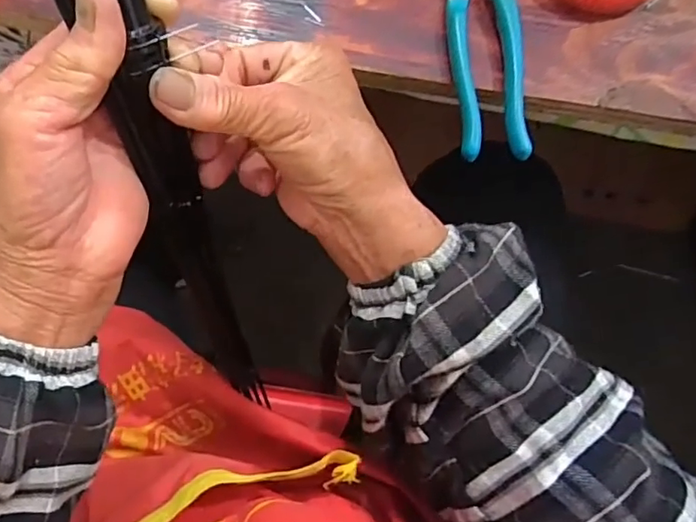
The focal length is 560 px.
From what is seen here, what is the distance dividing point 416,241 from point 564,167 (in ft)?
3.477

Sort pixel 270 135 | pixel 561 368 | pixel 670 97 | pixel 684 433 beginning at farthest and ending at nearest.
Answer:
pixel 684 433 > pixel 670 97 > pixel 561 368 > pixel 270 135

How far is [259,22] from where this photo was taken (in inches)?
13.07

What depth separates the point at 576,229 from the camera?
132.7 cm

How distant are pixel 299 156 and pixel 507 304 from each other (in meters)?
0.111

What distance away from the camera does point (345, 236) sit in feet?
0.853

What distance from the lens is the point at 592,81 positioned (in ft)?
1.138

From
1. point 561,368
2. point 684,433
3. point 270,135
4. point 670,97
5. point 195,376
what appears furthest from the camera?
point 684,433

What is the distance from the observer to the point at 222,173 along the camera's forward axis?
0.873ft

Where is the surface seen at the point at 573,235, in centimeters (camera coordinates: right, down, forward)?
(51.0, -6.2, 133.9)

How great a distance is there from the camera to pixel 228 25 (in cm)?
32.7

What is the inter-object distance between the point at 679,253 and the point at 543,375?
1037 millimetres

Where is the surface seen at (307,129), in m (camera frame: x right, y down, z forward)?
(-0.018, -0.055, 0.231)

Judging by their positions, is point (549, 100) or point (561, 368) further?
point (549, 100)

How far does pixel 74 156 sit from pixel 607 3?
323 millimetres

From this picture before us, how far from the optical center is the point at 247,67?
256 mm

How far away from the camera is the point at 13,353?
0.683ft

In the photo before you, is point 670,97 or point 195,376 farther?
point 195,376

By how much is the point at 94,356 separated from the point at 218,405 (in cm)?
16.4

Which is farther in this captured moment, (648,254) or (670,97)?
(648,254)

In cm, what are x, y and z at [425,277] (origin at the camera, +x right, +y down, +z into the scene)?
(3.4, 0.7, 25.3)

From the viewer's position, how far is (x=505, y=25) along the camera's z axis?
1.091ft

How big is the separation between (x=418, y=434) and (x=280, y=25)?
0.245 metres
